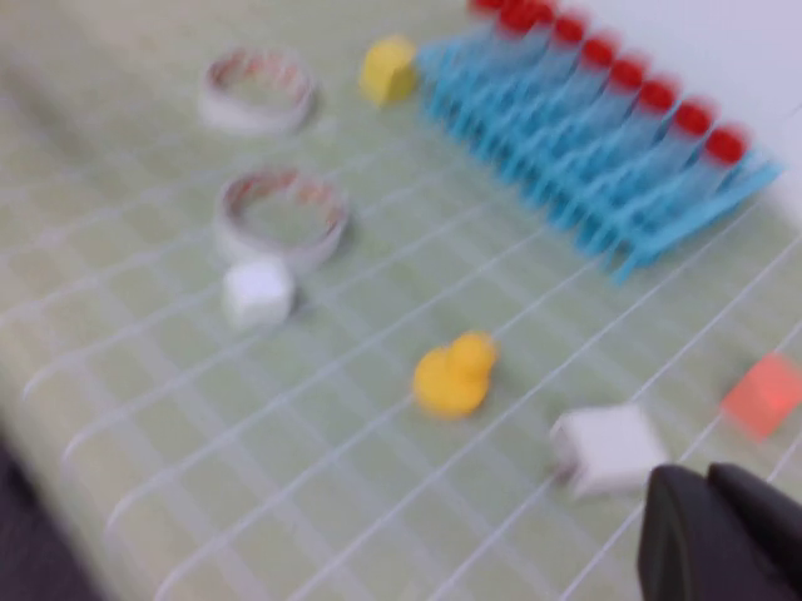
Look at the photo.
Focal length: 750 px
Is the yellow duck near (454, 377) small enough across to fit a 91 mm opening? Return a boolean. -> true
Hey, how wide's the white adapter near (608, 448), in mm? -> 62
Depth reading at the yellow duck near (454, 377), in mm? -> 466
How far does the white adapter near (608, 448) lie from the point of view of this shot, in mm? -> 451
